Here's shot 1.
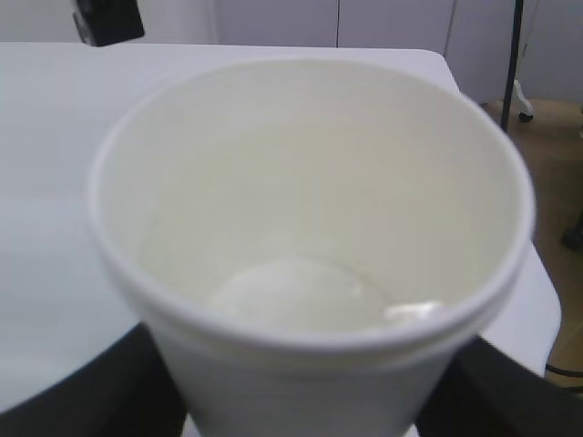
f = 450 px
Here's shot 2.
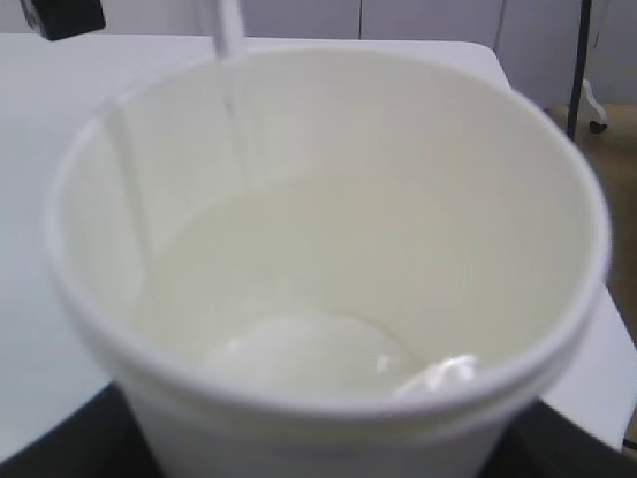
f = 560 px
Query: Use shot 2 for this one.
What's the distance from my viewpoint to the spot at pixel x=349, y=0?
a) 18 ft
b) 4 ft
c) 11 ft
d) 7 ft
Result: b)
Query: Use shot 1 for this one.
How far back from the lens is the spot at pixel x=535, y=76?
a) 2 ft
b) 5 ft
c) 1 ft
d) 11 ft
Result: b)
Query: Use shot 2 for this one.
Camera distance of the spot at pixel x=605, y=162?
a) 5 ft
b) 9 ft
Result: a)
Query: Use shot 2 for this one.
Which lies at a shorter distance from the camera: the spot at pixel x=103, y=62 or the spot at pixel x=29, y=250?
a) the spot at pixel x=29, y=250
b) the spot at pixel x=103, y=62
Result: a)
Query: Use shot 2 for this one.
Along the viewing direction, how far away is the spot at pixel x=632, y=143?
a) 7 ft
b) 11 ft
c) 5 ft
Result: c)
